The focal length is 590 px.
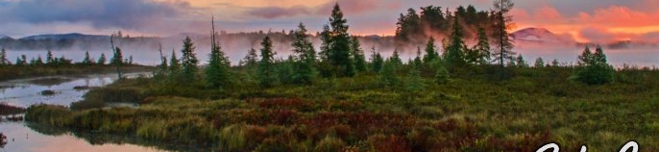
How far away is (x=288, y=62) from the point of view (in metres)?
50.4

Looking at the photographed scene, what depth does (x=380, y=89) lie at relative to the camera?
37.7 metres

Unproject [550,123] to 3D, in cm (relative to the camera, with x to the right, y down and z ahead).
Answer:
(752, 162, 2026)

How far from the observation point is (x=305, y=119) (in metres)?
21.4

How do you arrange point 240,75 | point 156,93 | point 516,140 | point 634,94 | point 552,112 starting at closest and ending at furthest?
point 516,140 < point 552,112 < point 634,94 < point 156,93 < point 240,75

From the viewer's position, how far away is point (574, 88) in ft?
121

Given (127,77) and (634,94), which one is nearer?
(634,94)

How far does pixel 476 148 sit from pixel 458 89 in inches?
902

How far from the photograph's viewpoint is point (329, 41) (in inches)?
2462

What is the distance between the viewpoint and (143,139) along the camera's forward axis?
21.3m

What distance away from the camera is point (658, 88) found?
36230mm

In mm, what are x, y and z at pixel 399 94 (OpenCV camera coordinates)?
(3978, 1073, 33964)

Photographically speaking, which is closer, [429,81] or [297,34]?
[429,81]

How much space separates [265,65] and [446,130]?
27571mm

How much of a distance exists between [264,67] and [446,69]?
49.5ft

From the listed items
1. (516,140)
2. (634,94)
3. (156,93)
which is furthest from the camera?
(156,93)

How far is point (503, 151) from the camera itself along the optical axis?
14672mm

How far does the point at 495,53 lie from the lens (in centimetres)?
5130

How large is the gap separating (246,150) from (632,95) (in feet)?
75.3

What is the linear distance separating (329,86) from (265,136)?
78.9 ft

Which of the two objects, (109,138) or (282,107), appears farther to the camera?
(282,107)

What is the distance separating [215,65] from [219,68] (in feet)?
1.13

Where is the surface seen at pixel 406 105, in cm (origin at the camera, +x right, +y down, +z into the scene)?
(370, 141, 2848)
